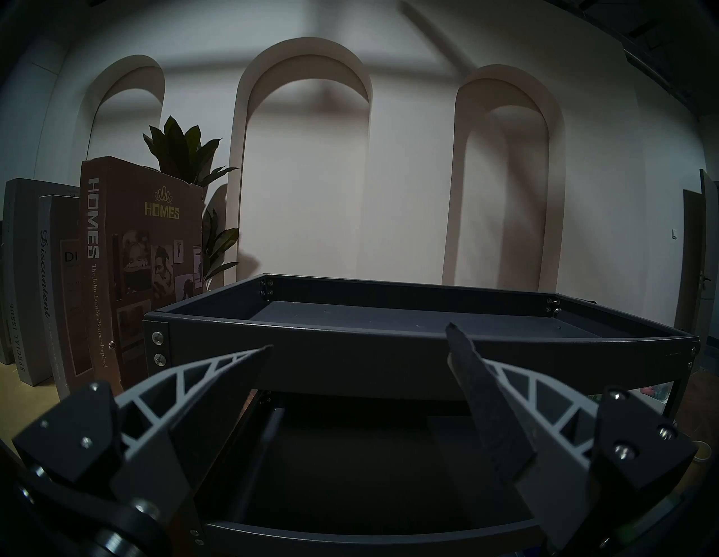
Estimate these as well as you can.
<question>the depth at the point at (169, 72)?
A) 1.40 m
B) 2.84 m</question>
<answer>A</answer>
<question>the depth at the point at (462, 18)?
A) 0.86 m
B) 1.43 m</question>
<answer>B</answer>
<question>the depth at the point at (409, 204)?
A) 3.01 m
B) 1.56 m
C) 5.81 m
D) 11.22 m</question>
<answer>B</answer>
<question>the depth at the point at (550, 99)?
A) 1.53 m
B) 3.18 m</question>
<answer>A</answer>
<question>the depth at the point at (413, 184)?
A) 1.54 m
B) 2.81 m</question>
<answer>A</answer>
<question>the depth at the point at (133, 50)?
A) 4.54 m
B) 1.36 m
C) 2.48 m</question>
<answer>B</answer>
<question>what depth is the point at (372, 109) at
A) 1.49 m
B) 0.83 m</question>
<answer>A</answer>
